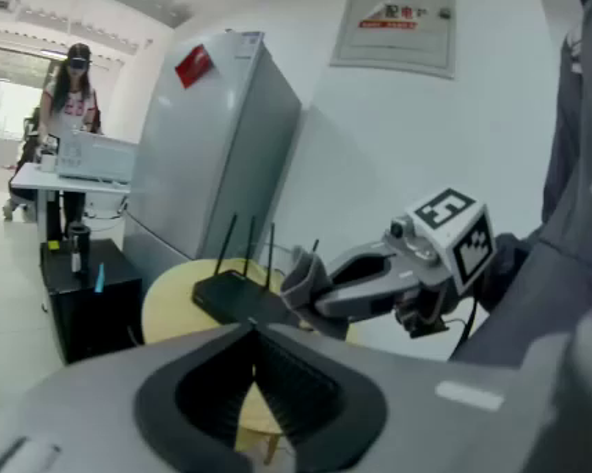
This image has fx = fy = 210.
Of the two, the router seen at [239, 293] and pixel [307, 75], the one nearest the camera is the router seen at [239, 293].
Of the pair the tall grey cabinet seen at [220, 139] and pixel [117, 94], the one farther out is pixel [117, 94].
Pixel [261, 337] is at a depth of 98 mm.
Pixel [170, 86] lies at roughly 638 mm from the camera.
